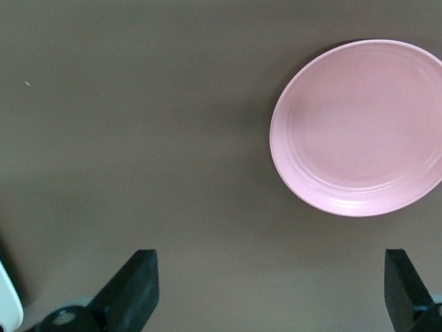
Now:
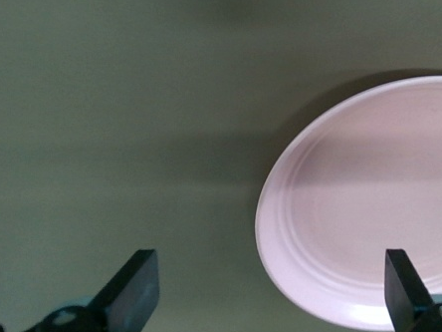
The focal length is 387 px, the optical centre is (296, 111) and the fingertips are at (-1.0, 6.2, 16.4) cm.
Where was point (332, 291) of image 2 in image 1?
[330, 195]
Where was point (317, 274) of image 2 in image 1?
[316, 183]
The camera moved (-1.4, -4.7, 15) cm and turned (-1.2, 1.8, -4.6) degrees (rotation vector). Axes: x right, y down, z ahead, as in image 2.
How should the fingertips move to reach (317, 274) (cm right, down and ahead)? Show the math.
Match in image 1: (316, 183)
Lens distortion: small
Without the rotation = (316, 183) rotated by (1.2, -1.8, 4.6) degrees = (298, 175)
Shift in y = 175 - 274 = -99 px
Pixels from centre = 175 - 111 = 64 px
Depth = (focal length * move down - pixels from centre * move ahead) / shift = (387 * (-4.7) - 64 * 15) / (-99) = (-1818.9 - 960) / (-99) = -2778.9 / (-99) = 28.1 cm
Right of the camera = (x - centre x) * depth / focal length = (317 - 296) * 28.1 / 387 = 1.5 cm
Down from the camera = (y - centre y) * depth / focal length = (274 - 111) * 28.1 / 387 = 11.8 cm
Offset = (right, down, depth) - fingertips = (1.5, 11.8, 28.1) - (-1.0, 6.2, 16.4) = (2.5, 5.6, 11.7) cm
Is that point where the fingertips would close? no
